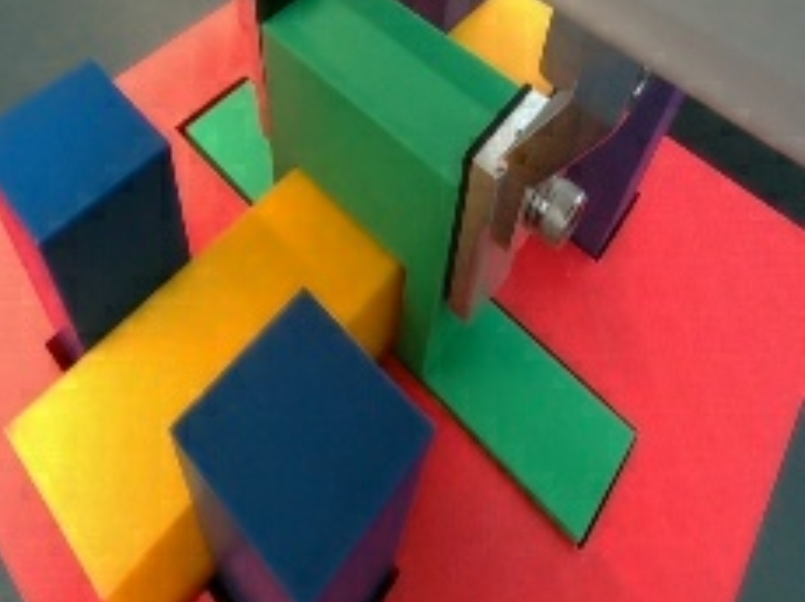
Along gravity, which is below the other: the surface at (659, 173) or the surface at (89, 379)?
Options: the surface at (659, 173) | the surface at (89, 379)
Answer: the surface at (659, 173)
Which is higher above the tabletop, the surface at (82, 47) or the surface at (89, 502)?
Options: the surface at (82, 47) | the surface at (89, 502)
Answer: the surface at (89, 502)
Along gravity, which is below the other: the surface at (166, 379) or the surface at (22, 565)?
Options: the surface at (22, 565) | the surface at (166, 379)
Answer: the surface at (22, 565)
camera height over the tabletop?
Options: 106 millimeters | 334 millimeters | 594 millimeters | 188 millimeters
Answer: 188 millimeters
